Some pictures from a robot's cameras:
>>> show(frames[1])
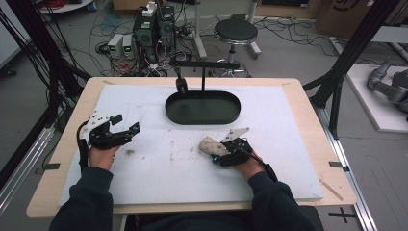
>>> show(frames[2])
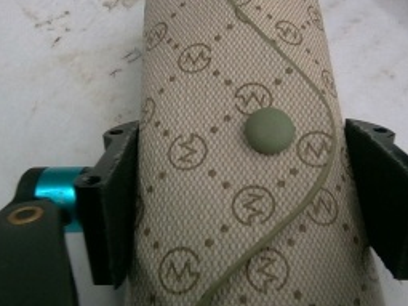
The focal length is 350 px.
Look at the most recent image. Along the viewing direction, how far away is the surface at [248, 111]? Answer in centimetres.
Approx. 7.6 centimetres.

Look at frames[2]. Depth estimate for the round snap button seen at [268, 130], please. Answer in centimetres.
Approx. 7.1 centimetres.

